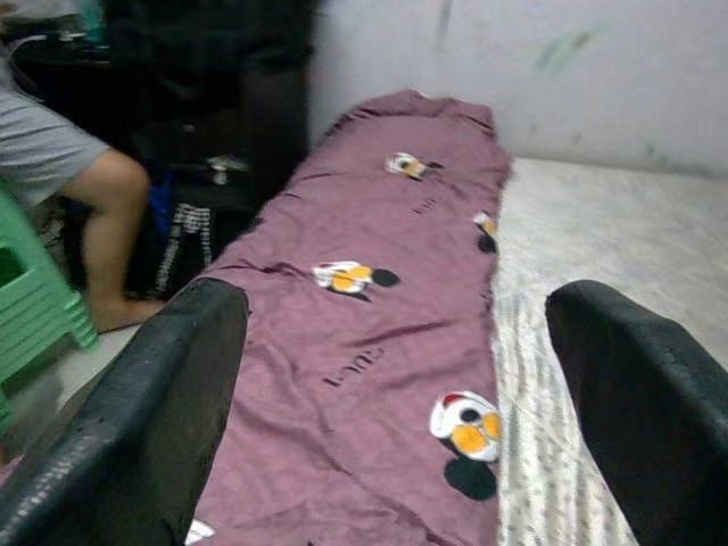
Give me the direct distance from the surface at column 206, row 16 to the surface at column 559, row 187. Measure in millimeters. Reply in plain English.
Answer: roughly 880 mm
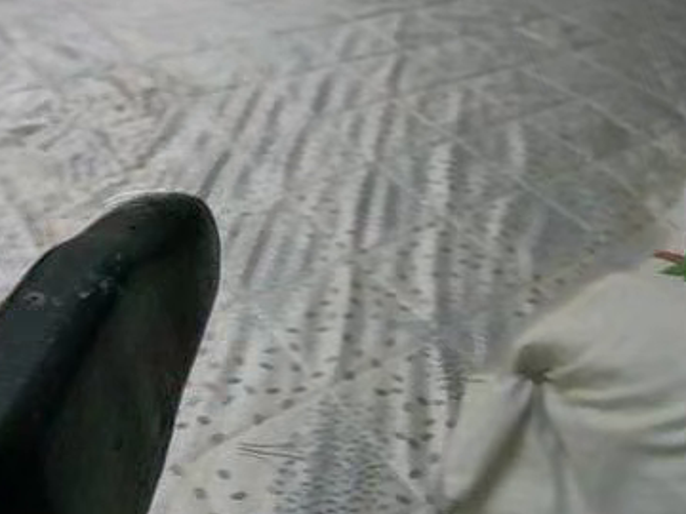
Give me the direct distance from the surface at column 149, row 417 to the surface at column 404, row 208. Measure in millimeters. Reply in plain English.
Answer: roughly 594 mm
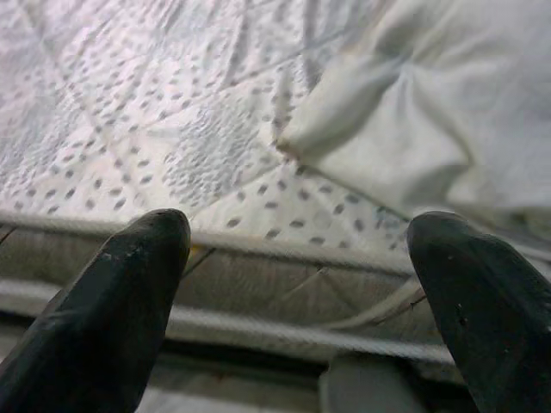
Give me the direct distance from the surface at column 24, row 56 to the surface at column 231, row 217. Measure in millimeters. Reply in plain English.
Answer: roughly 314 mm
